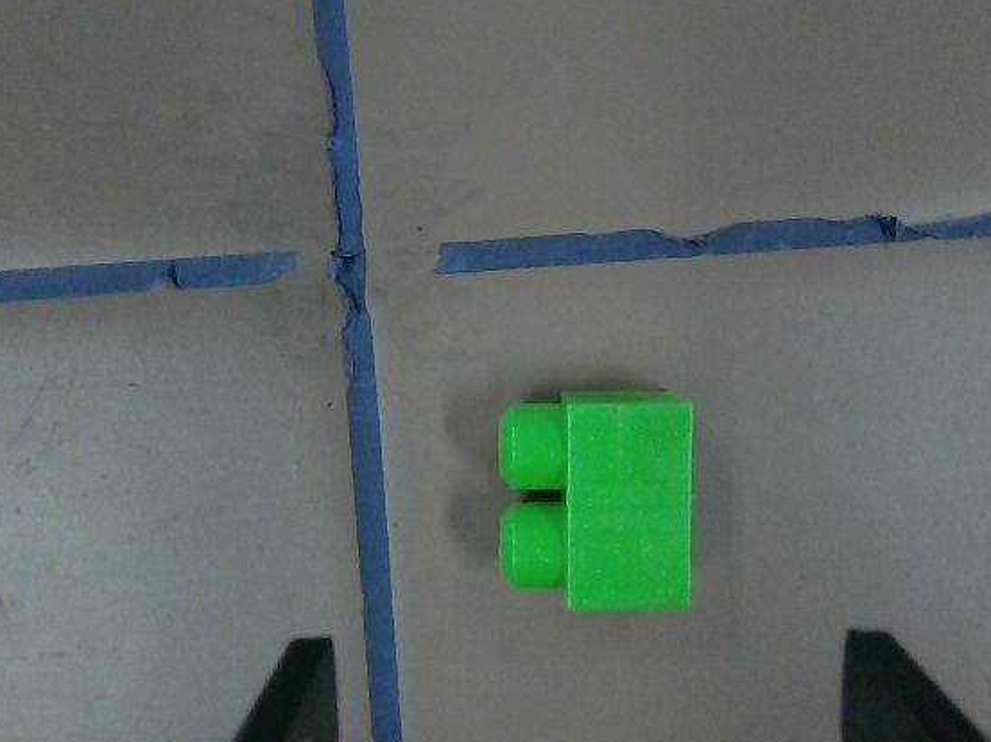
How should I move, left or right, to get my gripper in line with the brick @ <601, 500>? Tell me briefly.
From the hand's current position, the brick @ <601, 500> is to the right.
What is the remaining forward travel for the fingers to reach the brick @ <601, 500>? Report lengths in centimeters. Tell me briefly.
For the fingertips to be even with the brick @ <601, 500>, the arm must advance 8.6 cm.
